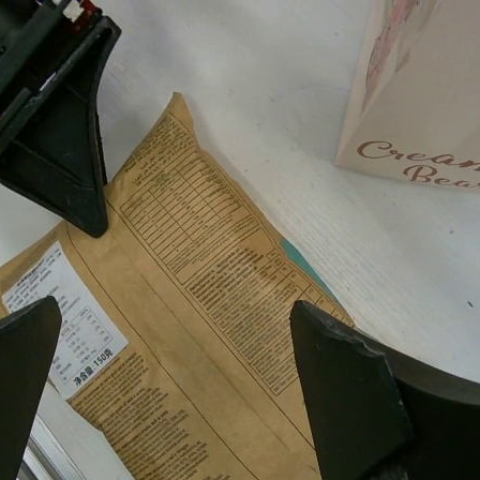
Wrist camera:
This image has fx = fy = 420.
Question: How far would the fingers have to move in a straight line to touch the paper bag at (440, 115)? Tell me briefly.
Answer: Distance from the claw tips to the paper bag at (440, 115) is estimated at 16.0 cm.

